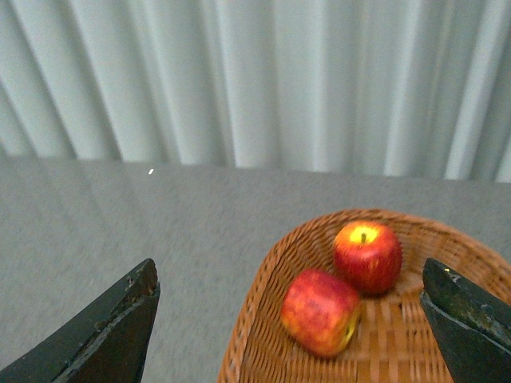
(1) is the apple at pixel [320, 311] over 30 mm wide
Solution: yes
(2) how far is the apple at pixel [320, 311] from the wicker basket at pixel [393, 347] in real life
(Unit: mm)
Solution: 91
